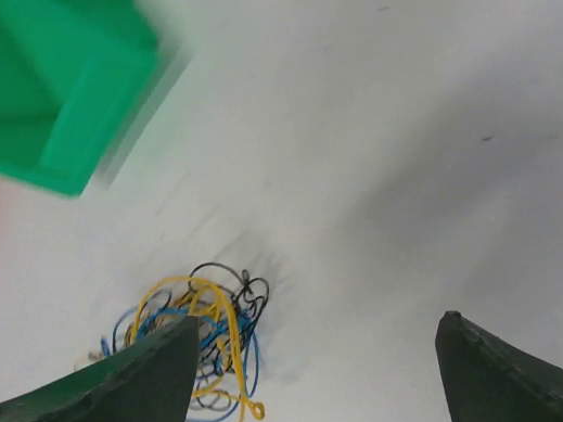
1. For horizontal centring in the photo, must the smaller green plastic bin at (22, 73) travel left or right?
Right
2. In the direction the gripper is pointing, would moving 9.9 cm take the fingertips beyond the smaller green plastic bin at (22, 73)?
No
